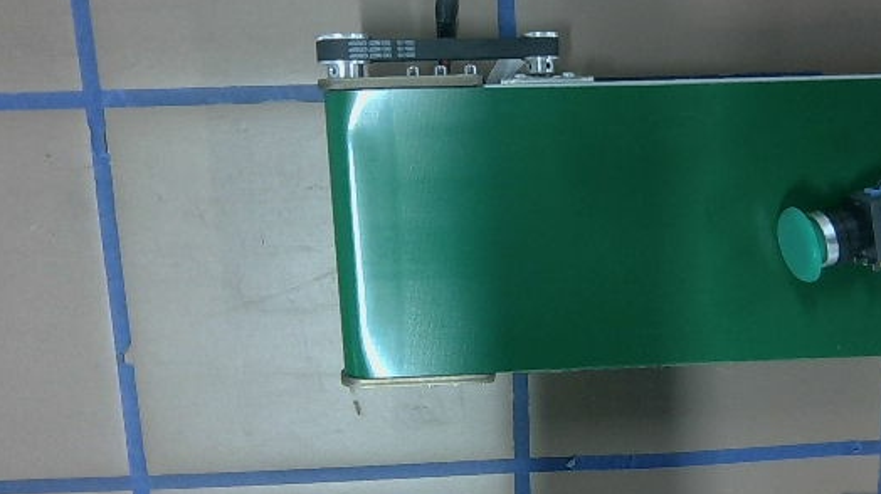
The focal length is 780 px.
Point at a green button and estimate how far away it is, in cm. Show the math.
Pixel: (802, 242)
Opposite edges: (790, 207), (815, 282)
Span in pixels = √((815 − 790)² + (282 − 207)²) = 79 px
True span ≈ 4.0 cm
Distance from the camera = focal length × true span ÷ span in pixels = 780 × 4.0 ÷ 79 = 39.5 cm
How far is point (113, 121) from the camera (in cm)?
44.7
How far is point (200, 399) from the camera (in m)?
0.481
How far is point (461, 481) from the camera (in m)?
0.500
